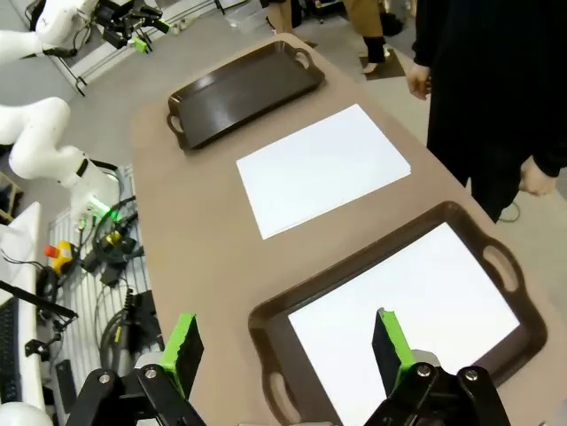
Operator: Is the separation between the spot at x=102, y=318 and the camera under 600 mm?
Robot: No
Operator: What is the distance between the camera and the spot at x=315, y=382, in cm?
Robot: 42.2 cm
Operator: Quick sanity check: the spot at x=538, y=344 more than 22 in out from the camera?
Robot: No
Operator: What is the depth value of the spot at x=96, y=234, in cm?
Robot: 84.4 cm
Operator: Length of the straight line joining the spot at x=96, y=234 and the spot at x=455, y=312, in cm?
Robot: 93.2 cm
